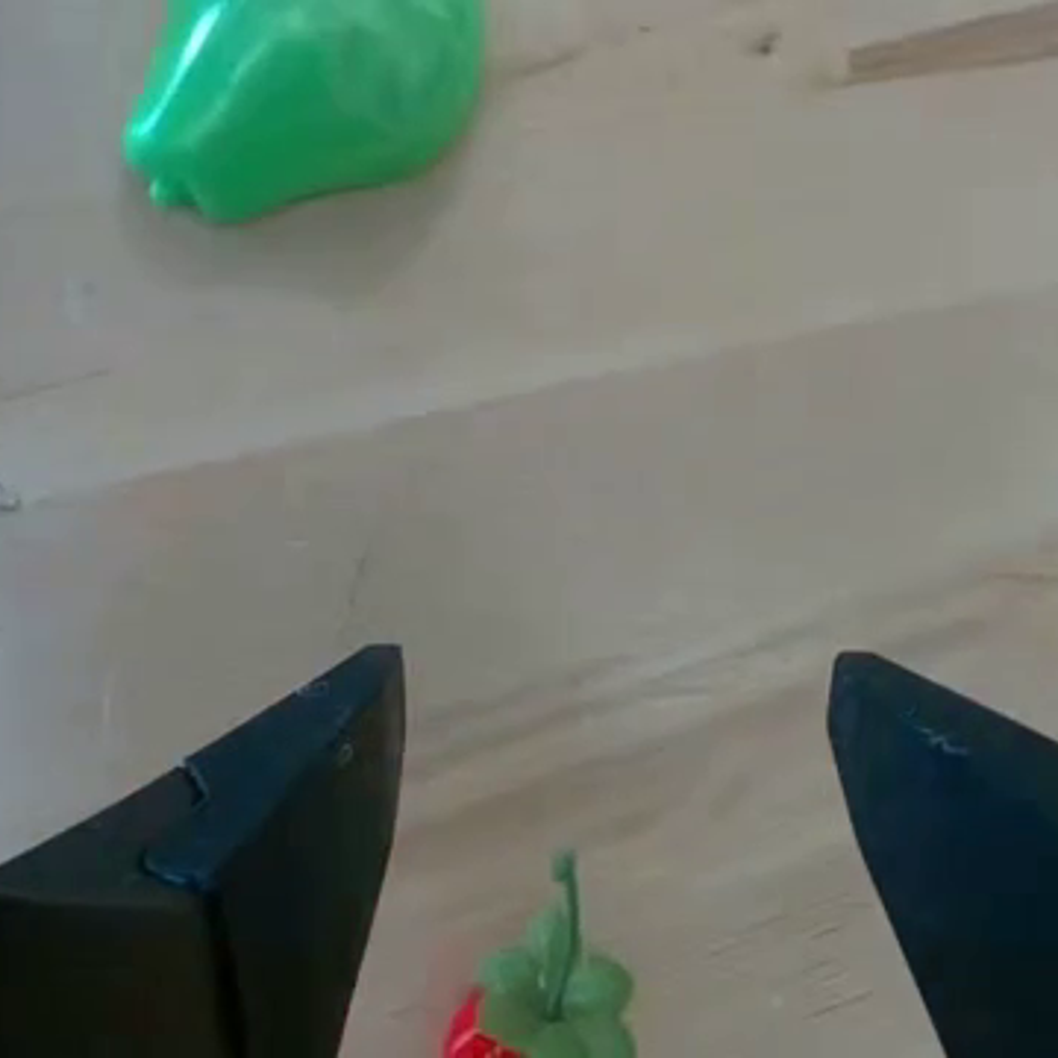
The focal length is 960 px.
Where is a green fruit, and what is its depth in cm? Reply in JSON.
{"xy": [307, 104], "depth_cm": 14.0}
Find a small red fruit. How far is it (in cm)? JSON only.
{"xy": [536, 1003], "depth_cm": 14.8}
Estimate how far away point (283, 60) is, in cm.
13.7
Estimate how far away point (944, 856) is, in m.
0.081
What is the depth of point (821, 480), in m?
0.174
